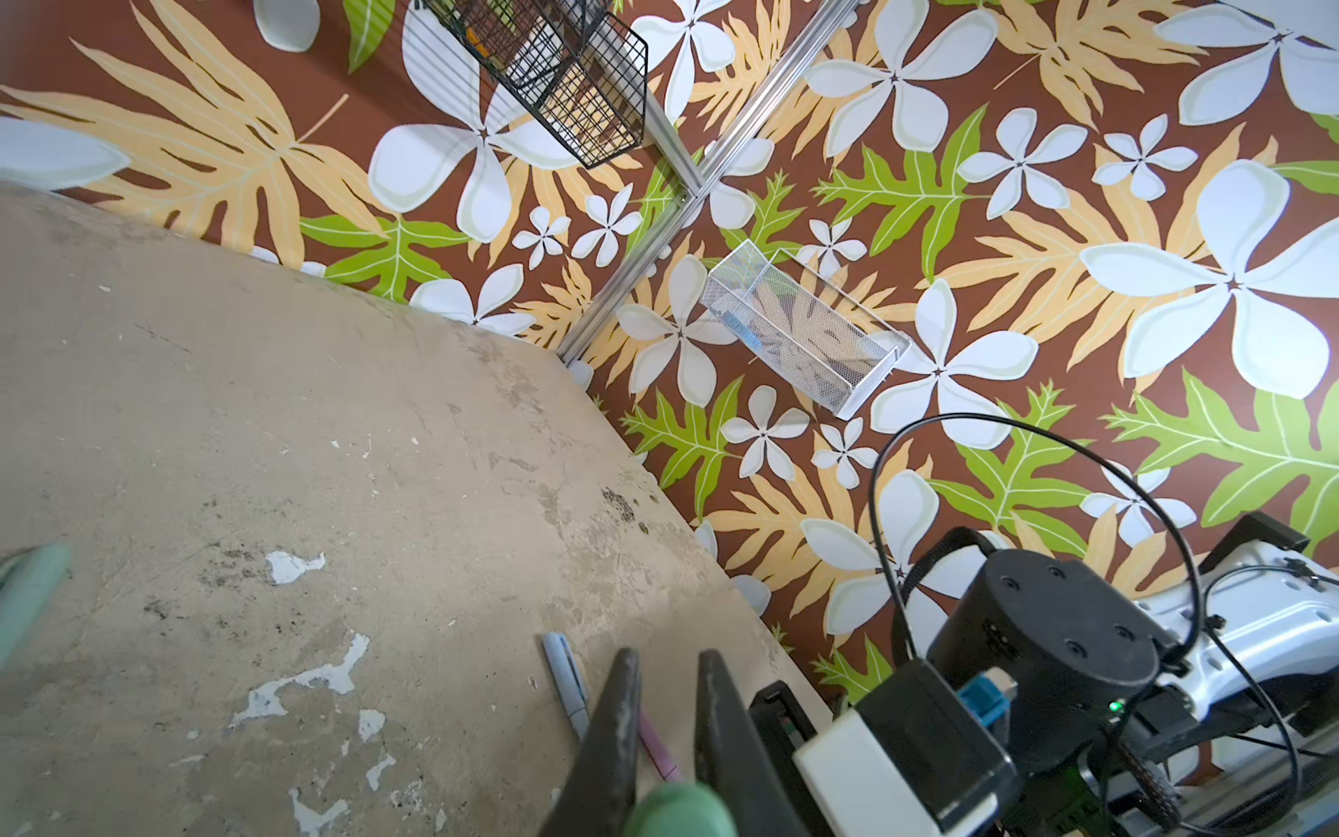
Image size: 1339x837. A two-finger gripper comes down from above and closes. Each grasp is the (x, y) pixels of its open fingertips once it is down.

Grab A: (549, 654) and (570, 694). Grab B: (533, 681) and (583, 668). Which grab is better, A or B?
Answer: B

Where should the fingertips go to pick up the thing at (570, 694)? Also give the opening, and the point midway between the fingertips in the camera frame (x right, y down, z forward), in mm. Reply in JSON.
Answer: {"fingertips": [[534, 687], [586, 674]], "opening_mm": 53, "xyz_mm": [-78, 187, 351]}

